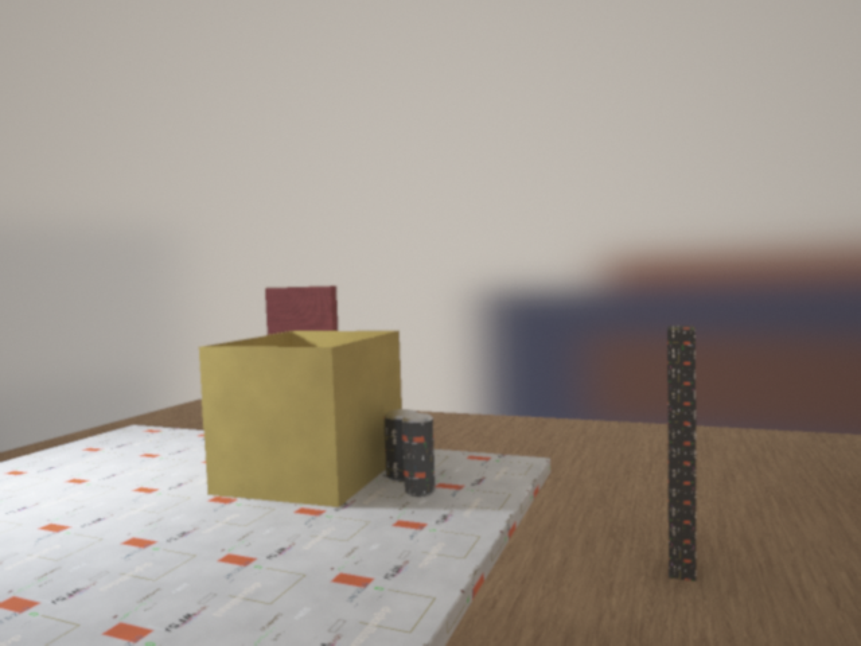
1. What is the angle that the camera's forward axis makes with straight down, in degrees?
86°
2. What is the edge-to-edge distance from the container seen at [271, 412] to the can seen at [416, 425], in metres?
0.081 metres
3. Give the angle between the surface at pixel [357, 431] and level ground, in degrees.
90°
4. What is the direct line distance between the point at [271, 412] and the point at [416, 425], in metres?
0.246 metres
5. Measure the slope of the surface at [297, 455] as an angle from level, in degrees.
90°
